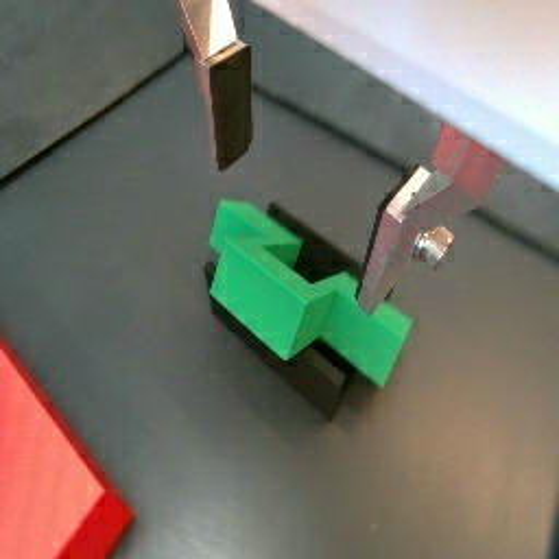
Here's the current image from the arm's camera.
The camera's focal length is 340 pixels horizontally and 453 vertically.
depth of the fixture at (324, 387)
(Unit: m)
Approximately 0.230 m
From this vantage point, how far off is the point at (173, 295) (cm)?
Approximately 30.7 cm
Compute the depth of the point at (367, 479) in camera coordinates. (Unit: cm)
Approximately 23.5 cm
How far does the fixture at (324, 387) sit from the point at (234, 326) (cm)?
Approximately 8.8 cm
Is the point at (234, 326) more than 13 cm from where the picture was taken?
Yes
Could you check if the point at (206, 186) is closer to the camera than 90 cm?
Yes
